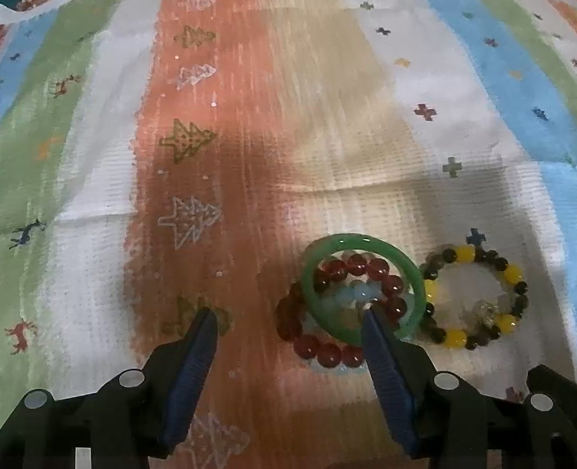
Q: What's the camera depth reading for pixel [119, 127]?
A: ~24.2 centimetres
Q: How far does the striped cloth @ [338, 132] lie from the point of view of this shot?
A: ~24.3 centimetres
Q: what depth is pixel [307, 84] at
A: ~26.2 centimetres
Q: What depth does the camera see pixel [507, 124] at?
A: ~25.0 centimetres
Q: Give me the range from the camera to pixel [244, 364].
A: ~17.9 centimetres
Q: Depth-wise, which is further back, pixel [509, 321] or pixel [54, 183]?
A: pixel [54, 183]
